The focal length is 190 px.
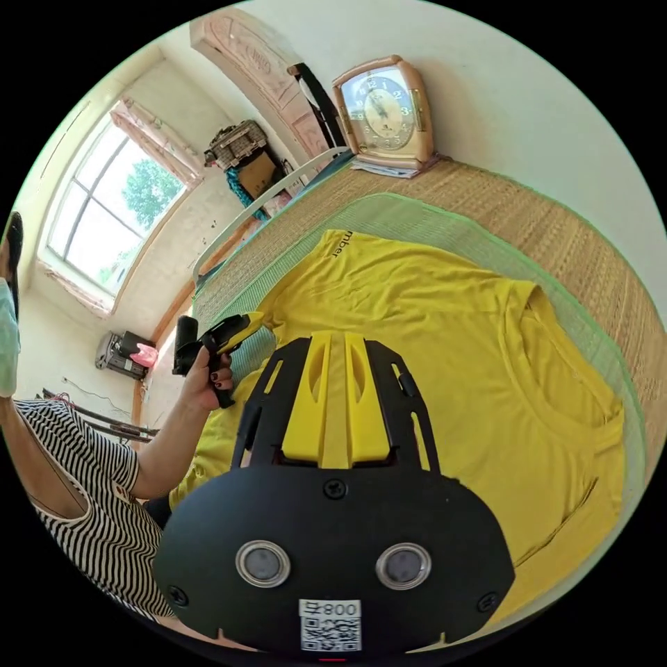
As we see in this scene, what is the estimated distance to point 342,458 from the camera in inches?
9.74

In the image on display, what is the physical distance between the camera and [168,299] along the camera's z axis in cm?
256.5

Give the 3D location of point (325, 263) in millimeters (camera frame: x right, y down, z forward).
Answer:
(-23, -166, 419)

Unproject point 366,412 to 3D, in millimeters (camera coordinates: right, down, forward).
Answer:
(12, 29, 72)

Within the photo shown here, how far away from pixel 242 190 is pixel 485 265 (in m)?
2.316

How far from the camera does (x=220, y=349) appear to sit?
29.5cm

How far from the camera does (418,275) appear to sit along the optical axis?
30.0 centimetres

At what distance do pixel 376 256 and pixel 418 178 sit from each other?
1.103ft

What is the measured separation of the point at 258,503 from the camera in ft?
0.127

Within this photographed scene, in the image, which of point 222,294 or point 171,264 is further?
point 171,264

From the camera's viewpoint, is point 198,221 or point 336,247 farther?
point 198,221

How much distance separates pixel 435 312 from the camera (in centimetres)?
26.8

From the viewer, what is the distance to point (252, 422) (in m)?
0.067

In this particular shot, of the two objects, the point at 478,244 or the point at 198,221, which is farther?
the point at 198,221

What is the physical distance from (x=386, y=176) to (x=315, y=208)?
10.34 inches

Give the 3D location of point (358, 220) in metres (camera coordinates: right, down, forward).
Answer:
(0.058, -0.299, 0.445)

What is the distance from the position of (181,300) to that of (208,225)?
1.429 m

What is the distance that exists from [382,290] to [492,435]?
27.4 centimetres

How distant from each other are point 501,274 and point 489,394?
18.6 cm

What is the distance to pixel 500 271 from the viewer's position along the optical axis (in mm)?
238

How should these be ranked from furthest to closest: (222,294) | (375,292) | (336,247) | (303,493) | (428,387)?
(222,294), (336,247), (375,292), (428,387), (303,493)

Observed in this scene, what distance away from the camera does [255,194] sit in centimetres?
158.9

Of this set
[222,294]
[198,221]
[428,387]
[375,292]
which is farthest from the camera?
[198,221]
